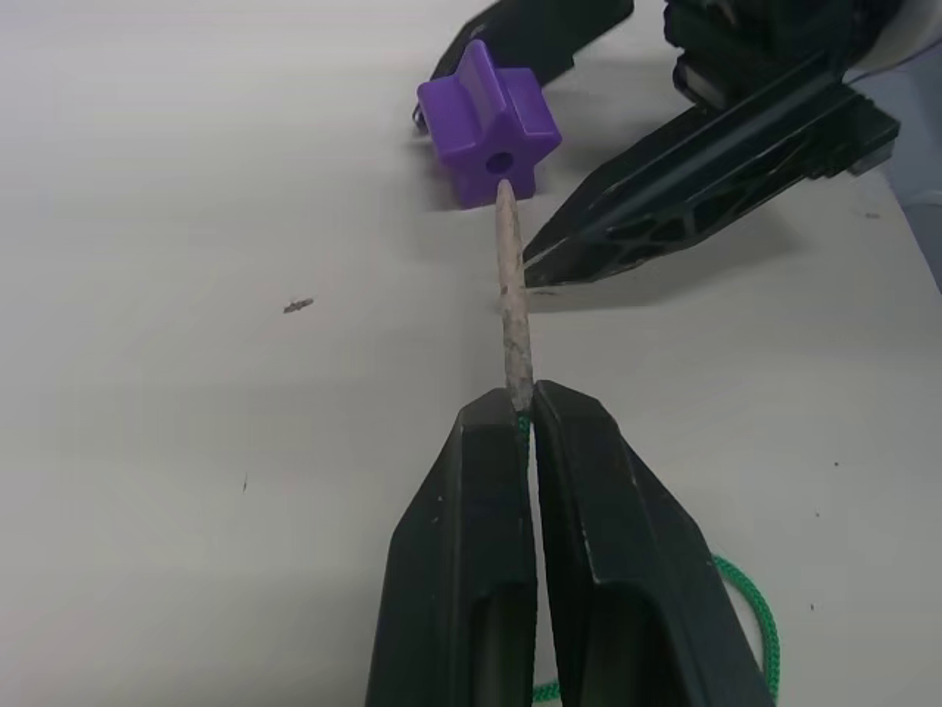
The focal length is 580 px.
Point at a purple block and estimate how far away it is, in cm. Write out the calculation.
Location: (489, 118)
Edges: (434, 147), (544, 100)
Size in pixels = √((544 - 434)² + (147 - 100)²) = 120 px
Actual size ≈ 3.0 cm
Distance = focal length × actual size / size in pixels = 580 × 3.0 / 120 = 14.5 cm
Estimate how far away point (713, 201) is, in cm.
11.7
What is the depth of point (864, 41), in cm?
12.5
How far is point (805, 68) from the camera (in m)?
0.11
